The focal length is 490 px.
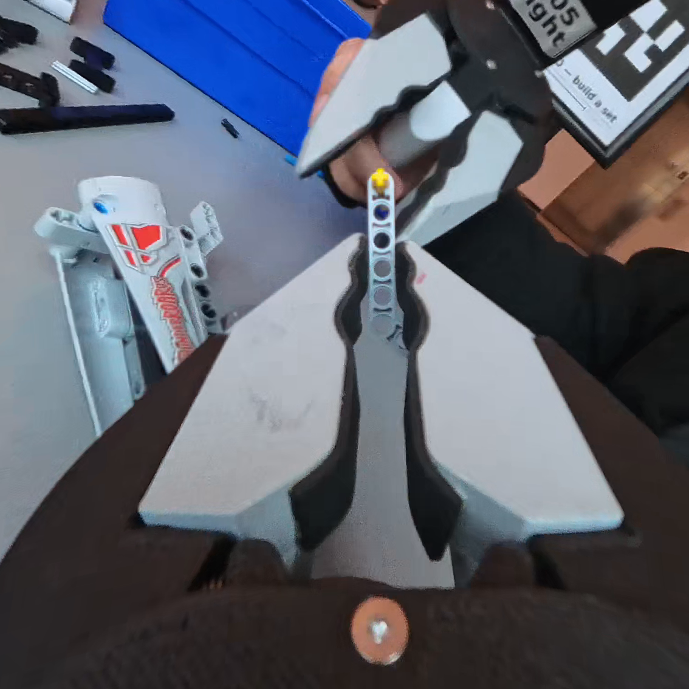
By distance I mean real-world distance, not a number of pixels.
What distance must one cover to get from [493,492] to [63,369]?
5.84 inches

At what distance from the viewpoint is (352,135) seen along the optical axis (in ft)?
0.501

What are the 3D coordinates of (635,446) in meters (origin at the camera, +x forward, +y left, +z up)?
(0.072, -0.044, -0.015)

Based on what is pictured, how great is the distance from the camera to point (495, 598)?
54mm

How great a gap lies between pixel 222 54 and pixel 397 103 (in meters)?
0.247

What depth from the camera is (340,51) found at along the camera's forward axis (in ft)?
0.796

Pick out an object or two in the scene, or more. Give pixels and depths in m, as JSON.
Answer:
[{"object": "light grey perforated beam", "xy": [381, 274], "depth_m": 0.133}, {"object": "blue bin", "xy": [211, 34], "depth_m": 0.338}]

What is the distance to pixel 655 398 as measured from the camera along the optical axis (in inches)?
11.93

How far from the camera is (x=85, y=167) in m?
0.235

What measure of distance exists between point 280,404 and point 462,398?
3.0 cm

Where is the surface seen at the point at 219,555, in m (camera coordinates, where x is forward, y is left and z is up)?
(0.066, 0.015, -0.026)

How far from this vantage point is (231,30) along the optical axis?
0.335m

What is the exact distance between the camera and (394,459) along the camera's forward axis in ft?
0.782

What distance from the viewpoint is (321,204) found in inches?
14.74

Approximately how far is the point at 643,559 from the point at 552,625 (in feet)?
0.057
